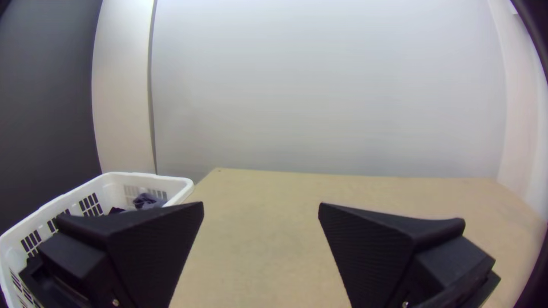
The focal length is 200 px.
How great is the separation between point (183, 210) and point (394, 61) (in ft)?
2.45

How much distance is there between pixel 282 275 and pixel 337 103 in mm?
559

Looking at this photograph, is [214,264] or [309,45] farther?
[309,45]

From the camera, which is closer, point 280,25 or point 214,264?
point 214,264

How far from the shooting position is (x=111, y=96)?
0.78m

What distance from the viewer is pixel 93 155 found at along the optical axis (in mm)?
921

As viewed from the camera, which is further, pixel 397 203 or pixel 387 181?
pixel 387 181

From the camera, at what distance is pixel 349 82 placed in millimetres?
570

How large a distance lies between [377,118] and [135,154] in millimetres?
1071

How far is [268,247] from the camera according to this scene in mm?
245

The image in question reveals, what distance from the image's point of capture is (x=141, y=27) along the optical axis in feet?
2.08

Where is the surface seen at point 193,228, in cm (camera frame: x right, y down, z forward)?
(-3.3, 3.5, 8.9)

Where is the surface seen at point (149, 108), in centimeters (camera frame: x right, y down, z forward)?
(-48.4, -21.5, 74.8)

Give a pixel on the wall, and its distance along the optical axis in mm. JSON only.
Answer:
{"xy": [325, 86], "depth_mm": 590}

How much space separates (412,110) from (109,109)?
140.0cm

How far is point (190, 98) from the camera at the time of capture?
693 mm

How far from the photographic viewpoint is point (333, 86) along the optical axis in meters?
0.58

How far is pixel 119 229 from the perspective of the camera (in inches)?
1.76
